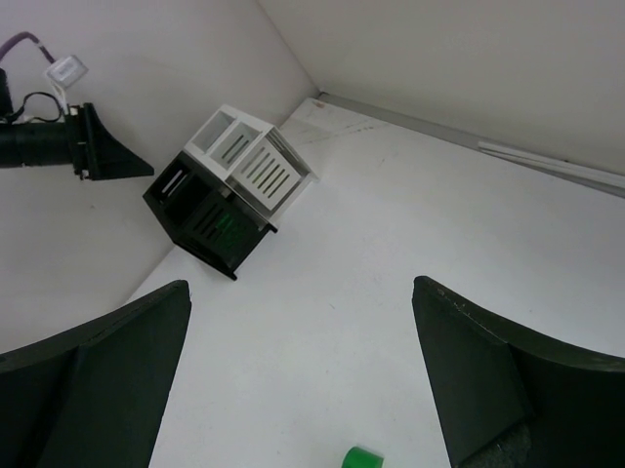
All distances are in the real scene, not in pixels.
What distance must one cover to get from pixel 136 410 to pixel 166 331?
0.088 feet

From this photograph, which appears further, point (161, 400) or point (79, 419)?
point (161, 400)

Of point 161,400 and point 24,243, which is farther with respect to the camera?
point 24,243

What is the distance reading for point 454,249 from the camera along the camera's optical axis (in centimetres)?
44.3

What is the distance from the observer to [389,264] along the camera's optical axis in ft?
1.574

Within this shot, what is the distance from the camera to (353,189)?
1.911 ft

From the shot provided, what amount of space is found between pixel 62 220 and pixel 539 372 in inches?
29.60

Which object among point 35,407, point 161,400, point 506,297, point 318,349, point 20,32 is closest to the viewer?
point 35,407

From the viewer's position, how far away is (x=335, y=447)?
399mm

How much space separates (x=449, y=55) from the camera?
0.440 meters

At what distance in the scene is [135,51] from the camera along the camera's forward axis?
603mm

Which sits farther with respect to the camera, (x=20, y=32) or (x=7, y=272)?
(x=7, y=272)

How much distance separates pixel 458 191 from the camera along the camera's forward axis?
0.479 m

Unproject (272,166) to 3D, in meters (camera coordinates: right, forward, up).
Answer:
(-0.063, 0.583, 0.106)

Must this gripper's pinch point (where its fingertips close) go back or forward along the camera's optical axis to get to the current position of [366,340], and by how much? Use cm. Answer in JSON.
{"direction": "forward", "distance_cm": 29.4}

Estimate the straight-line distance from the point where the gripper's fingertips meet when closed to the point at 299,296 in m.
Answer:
0.388

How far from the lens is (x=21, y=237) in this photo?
62.8 cm

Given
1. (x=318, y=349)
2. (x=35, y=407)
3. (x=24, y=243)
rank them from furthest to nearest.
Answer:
1. (x=24, y=243)
2. (x=318, y=349)
3. (x=35, y=407)

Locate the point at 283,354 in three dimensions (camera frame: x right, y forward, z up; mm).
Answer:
(-40, 496, -152)

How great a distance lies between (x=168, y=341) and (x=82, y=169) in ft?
1.543

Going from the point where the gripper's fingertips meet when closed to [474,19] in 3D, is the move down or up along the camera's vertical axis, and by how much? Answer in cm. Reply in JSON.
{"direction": "up", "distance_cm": 23.2}

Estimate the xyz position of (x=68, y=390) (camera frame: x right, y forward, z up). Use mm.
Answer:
(-49, 76, -31)

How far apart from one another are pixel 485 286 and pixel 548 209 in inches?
4.24

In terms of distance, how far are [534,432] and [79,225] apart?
2.478 ft

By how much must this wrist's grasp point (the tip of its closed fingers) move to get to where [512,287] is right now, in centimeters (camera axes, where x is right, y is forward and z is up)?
(20.5, 23.8, -3.2)

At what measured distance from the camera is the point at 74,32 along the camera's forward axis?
55.2 cm

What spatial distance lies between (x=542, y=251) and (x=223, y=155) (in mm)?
461
